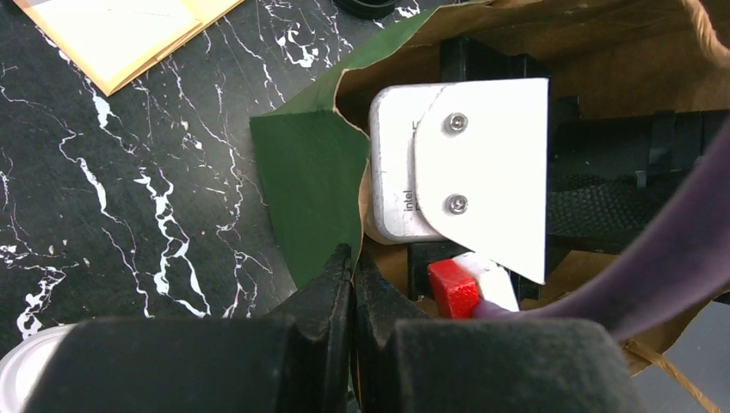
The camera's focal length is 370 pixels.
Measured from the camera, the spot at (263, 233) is 36 centimeters away.
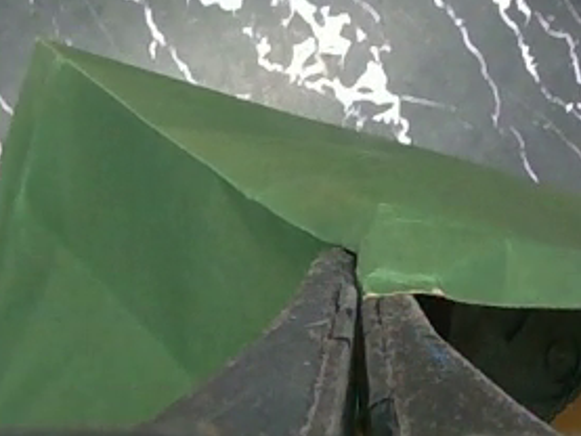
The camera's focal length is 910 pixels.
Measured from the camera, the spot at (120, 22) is 44 centimeters away.
